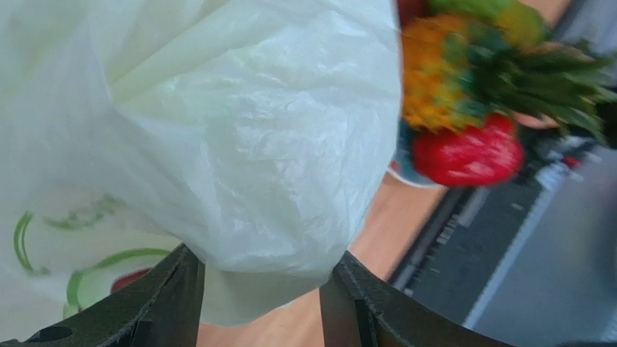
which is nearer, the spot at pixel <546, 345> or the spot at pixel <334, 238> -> spot at pixel <334, 238>
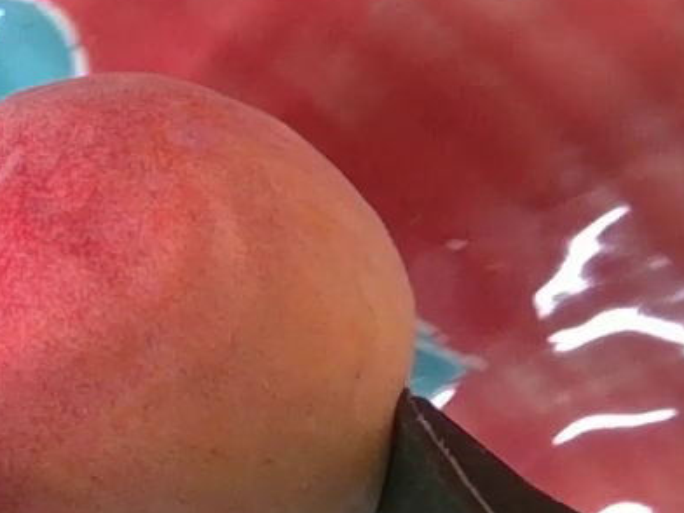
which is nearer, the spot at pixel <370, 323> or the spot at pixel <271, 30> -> spot at pixel <370, 323>
